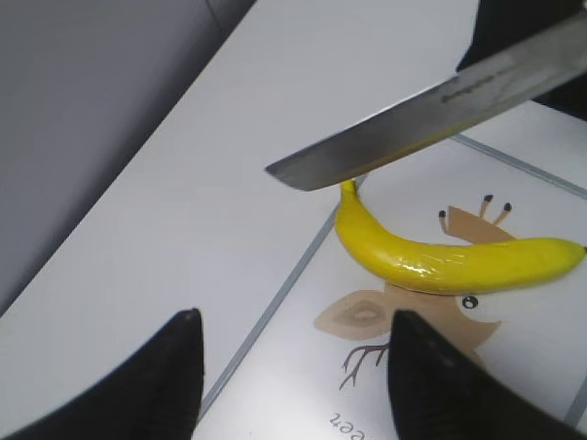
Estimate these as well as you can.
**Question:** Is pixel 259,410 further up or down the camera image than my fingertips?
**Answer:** down

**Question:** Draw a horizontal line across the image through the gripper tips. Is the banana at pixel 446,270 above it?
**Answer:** yes

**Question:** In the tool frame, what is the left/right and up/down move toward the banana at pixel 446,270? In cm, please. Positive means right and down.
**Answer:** (+11.1, +8.1)

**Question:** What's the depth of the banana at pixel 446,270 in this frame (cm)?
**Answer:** 34.2

